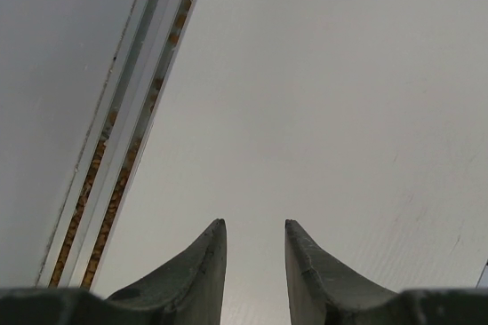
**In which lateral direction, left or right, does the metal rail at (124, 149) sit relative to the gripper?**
Left, no doubt.

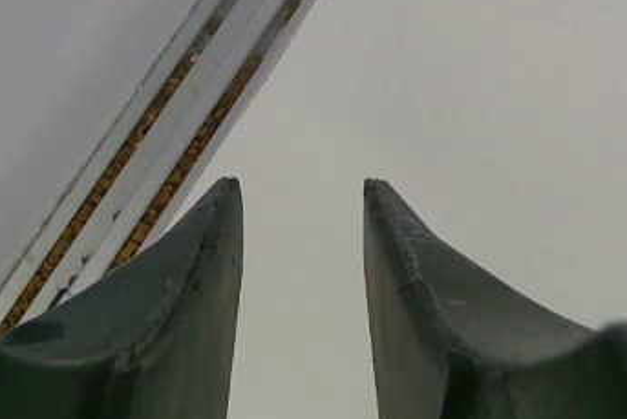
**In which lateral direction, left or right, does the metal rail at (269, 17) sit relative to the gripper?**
Left, no doubt.

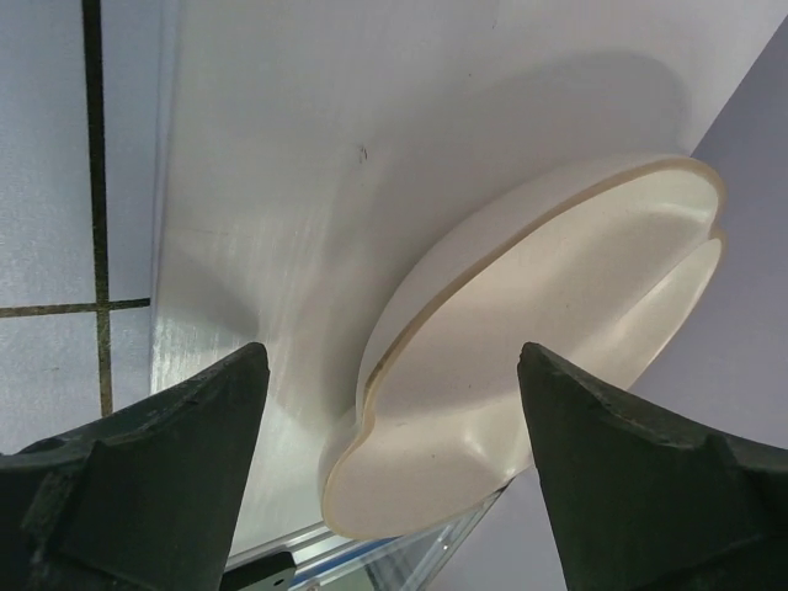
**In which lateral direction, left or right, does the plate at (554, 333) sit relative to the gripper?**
Right, no doubt.

